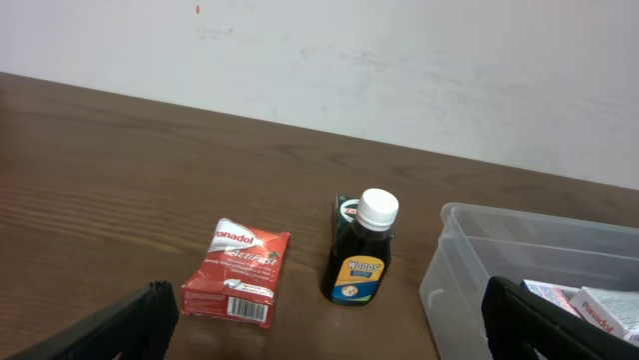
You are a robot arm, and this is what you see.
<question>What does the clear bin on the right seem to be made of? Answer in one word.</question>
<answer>Plastic</answer>
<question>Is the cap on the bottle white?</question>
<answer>Yes, it's white.</answer>
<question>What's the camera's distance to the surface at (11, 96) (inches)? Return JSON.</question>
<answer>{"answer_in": 19.6}</answer>
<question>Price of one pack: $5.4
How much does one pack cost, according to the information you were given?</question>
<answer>It costs $5.4.</answer>
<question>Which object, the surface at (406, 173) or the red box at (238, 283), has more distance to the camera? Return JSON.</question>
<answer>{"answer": "surface at (406, 173)"}</answer>
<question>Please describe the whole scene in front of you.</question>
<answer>A red Panadol package and a dark bottle with a white cap stand on a brown wood-grain surface, with another small package partly hidden behind the bottle. On the right is a clear bin holding some boxes, and a pale wall rises behind the surface. My two dark gripper fingers show at the bottom corners.</answer>
